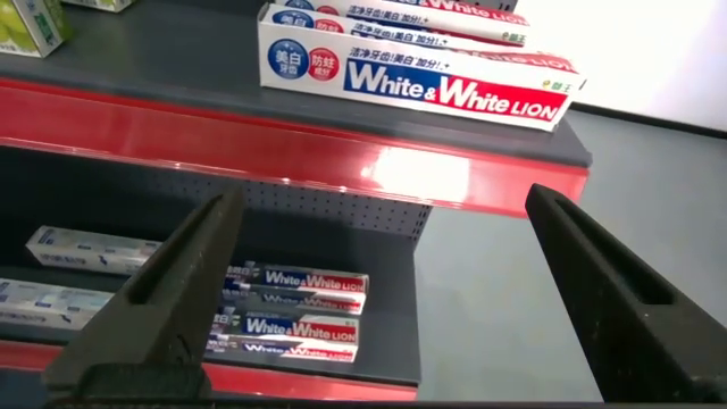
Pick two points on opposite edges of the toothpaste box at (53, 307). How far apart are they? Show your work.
True span: about 5.3 cm
Edge pixels: (51, 326), (56, 287)
Span in pixels = sqrt((56 - 51)^2 + (326 - 287)^2) = 39 px
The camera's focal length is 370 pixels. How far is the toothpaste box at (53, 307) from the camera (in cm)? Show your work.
Distance = focal length * true span / span in pixels = 370 * 5.3 / 39 = 50.3 cm
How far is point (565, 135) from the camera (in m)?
0.305
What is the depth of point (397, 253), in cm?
72.1
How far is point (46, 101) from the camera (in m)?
0.226
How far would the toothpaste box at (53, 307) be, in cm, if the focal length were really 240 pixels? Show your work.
Distance = focal length * true span / span in pixels = 240 * 5.3 / 39 = 32.6 cm
